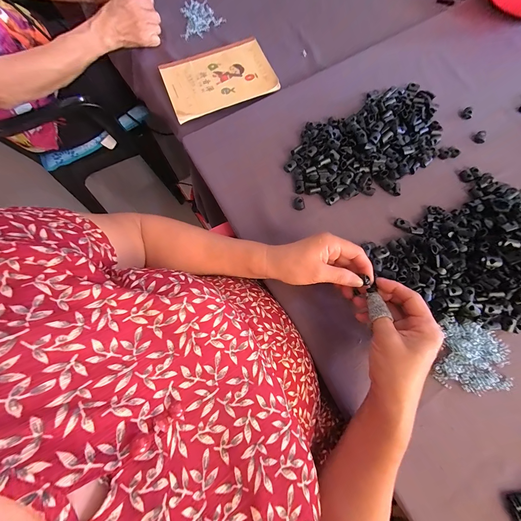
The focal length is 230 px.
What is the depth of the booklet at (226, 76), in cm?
46.3
